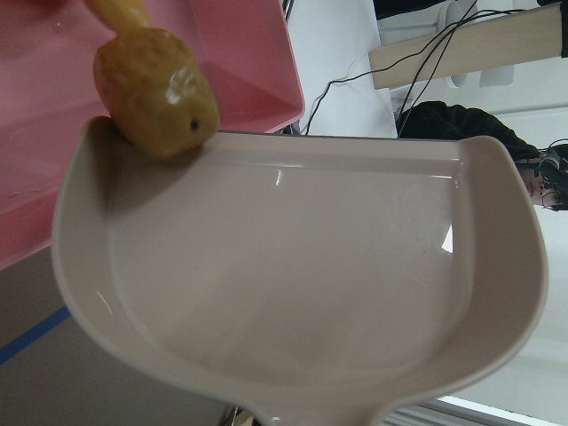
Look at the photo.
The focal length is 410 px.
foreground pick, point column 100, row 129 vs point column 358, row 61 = point column 100, row 129
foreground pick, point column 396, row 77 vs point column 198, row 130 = point column 198, row 130
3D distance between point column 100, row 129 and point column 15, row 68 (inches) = 5
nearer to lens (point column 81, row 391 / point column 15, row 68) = point column 15, row 68
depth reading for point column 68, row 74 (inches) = 13
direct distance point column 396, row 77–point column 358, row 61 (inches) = 5
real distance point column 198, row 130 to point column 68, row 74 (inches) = 7
